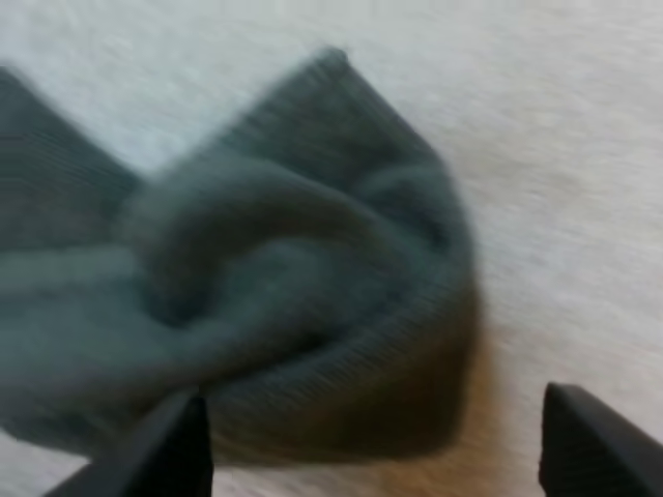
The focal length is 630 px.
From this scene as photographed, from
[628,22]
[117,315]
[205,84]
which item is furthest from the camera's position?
[628,22]

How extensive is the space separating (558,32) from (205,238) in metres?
0.23

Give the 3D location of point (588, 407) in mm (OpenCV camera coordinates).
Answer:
(30, 18, 75)

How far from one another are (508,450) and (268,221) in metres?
0.17

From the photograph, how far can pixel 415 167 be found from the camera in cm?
19.7

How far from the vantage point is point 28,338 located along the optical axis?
0.564 feet

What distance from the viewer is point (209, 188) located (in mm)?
180

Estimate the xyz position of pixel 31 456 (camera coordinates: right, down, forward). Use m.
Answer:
(-0.109, 0.070, 0.226)

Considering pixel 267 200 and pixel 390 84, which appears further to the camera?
pixel 390 84

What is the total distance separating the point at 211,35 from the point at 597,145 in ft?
0.63

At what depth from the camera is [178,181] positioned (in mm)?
182

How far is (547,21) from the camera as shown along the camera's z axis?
1.038ft

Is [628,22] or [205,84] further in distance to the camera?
[628,22]

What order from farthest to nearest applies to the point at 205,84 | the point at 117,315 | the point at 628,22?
the point at 628,22, the point at 205,84, the point at 117,315

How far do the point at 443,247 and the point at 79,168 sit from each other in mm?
112

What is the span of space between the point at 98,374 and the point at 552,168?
9.10 inches

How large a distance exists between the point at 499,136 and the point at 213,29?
140 millimetres

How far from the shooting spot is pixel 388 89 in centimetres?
29.3

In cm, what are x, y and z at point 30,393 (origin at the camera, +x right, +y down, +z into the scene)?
(-8.2, 3.6, 16.9)

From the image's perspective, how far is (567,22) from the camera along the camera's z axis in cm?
31.9

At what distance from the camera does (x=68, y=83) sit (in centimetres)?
25.9

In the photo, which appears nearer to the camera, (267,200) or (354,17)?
(267,200)

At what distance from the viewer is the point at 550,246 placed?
30.3 cm
